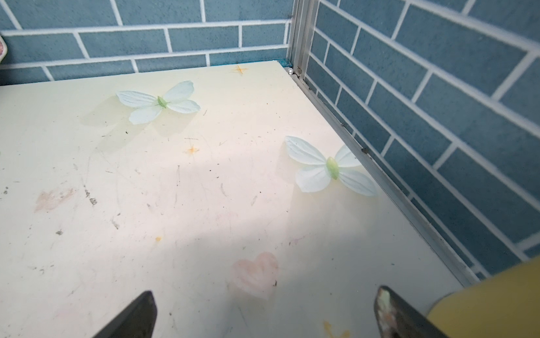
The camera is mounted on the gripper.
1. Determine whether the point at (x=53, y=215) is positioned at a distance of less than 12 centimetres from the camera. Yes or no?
No
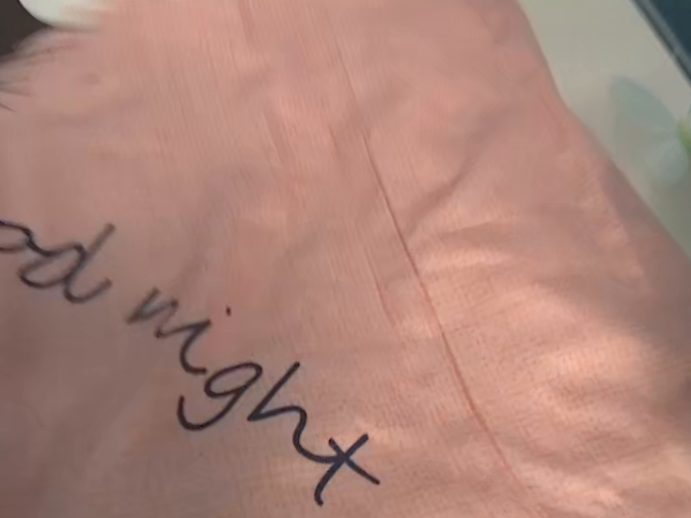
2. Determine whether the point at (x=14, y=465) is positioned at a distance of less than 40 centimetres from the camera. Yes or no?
Yes
